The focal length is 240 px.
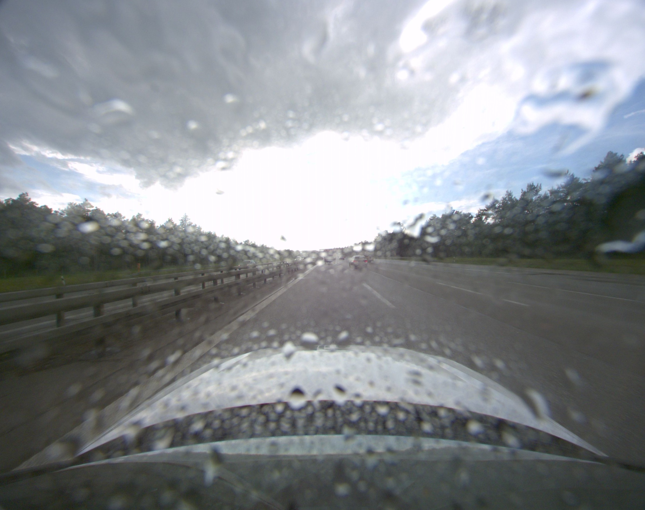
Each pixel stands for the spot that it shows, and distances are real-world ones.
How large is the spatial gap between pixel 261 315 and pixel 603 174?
41252mm

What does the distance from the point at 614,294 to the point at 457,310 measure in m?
7.14

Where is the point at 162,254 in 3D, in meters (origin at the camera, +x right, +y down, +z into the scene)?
(-49.25, 0.28, 72.29)

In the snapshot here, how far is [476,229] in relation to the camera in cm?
5667

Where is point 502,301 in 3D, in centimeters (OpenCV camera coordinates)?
(546, 148, 751)

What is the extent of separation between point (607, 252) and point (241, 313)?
144 feet

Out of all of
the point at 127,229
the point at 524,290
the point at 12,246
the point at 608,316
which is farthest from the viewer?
the point at 127,229

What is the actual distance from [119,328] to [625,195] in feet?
147

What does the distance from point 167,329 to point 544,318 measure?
27.7ft

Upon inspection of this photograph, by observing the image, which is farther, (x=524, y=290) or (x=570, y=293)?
(x=524, y=290)

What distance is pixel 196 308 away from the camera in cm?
745

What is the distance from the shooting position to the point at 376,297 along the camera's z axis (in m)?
8.26

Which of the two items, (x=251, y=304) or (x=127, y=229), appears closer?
(x=251, y=304)

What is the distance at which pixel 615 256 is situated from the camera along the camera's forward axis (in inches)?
1124

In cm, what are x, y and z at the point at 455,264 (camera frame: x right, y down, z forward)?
(2117, 179, 3967)

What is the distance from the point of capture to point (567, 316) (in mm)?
5666

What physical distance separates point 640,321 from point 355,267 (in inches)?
846

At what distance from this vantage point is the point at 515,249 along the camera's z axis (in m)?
39.8

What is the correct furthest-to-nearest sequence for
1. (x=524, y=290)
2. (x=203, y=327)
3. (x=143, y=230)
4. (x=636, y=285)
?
(x=143, y=230)
(x=636, y=285)
(x=524, y=290)
(x=203, y=327)

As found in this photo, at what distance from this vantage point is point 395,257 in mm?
77851

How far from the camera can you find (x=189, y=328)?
5.30 metres

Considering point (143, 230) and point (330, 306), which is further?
point (143, 230)

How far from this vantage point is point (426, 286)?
36.6ft
